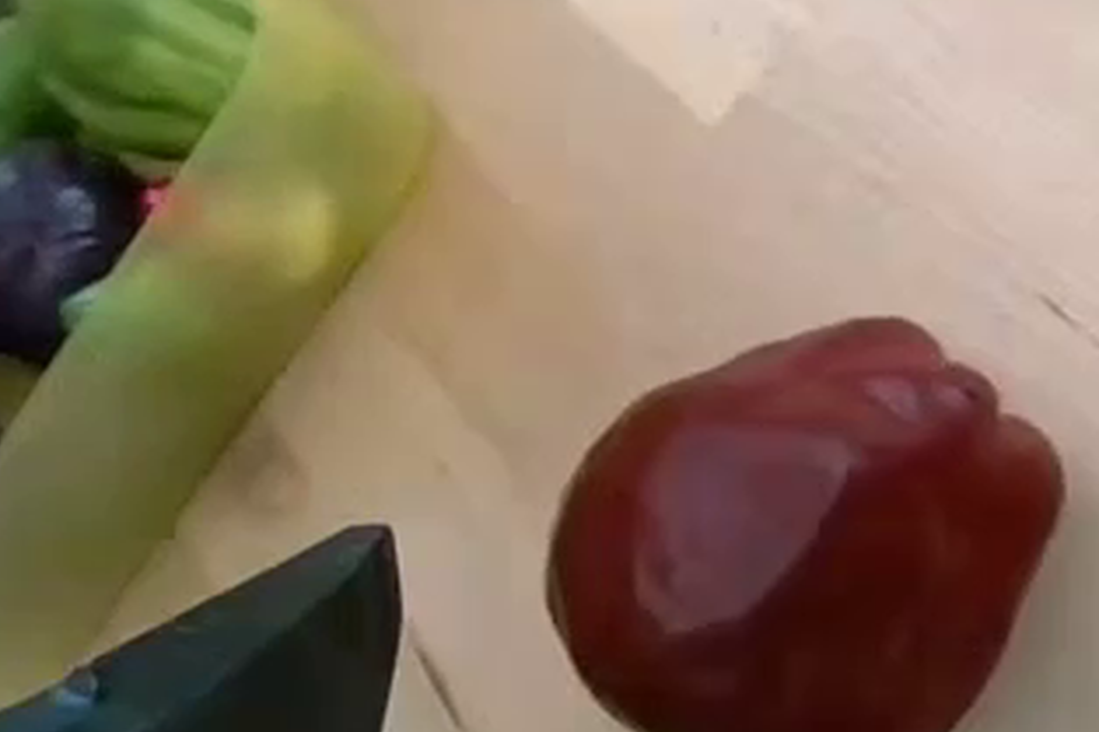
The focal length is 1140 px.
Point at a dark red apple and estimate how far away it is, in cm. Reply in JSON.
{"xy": [806, 562], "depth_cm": 16.6}
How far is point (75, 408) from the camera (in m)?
0.28
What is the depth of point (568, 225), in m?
0.28
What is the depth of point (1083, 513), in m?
0.21
